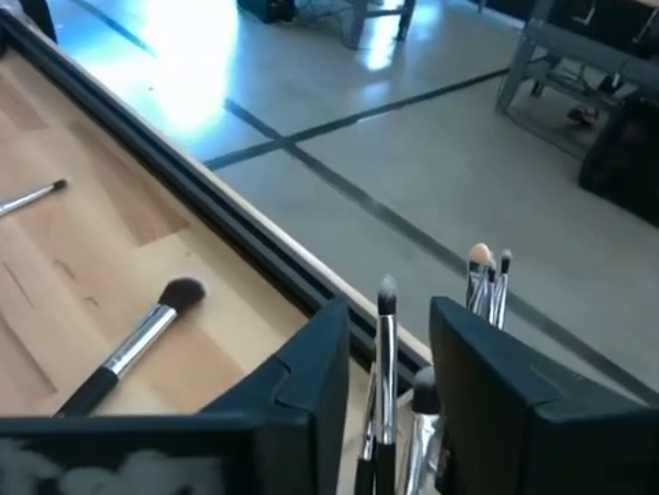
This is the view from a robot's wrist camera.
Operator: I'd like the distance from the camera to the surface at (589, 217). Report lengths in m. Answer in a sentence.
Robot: From the viewpoint of this photo, the surface at (589, 217) is 1.99 m away.
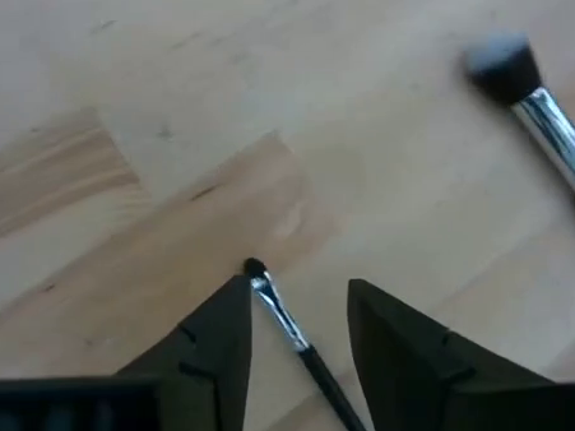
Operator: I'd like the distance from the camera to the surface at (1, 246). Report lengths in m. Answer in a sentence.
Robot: From the viewpoint of this photo, the surface at (1, 246) is 0.13 m away.
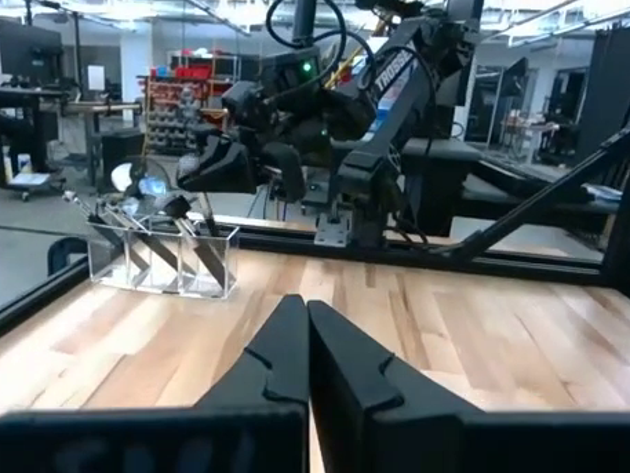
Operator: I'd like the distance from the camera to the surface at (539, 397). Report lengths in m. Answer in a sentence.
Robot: From the viewpoint of this photo, the surface at (539, 397) is 0.41 m away.
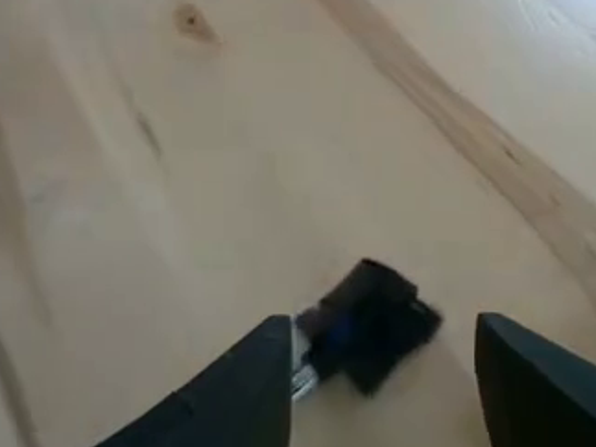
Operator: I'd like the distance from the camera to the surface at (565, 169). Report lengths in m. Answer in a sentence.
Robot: From the viewpoint of this photo, the surface at (565, 169) is 0.15 m away.
